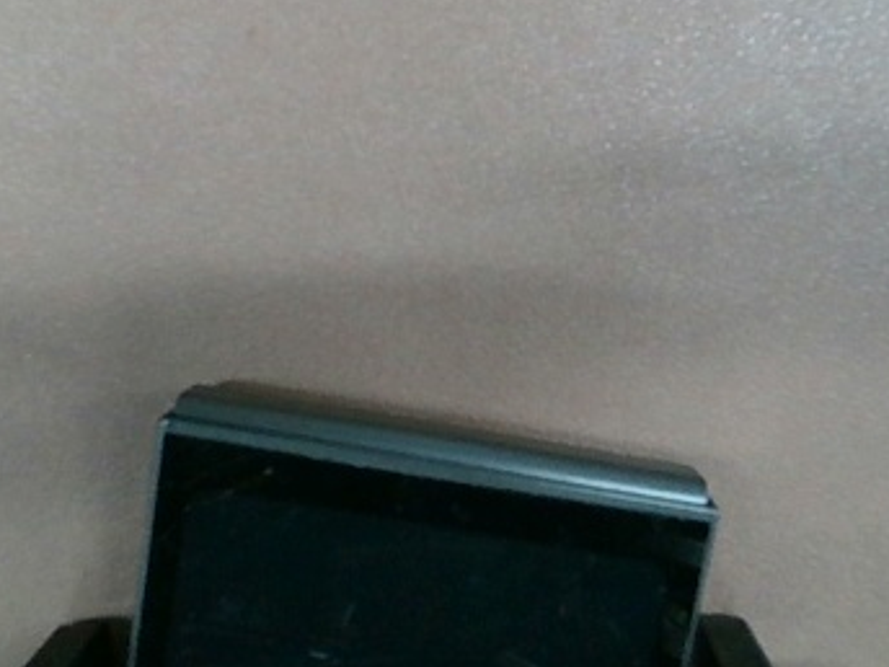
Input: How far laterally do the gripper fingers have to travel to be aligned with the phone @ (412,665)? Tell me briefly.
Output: It comes to 0.003 m right.
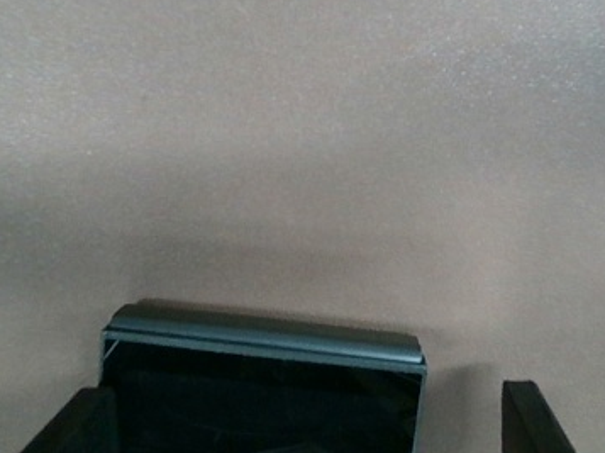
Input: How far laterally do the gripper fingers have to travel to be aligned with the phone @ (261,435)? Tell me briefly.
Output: It comes to 0.010 m left.
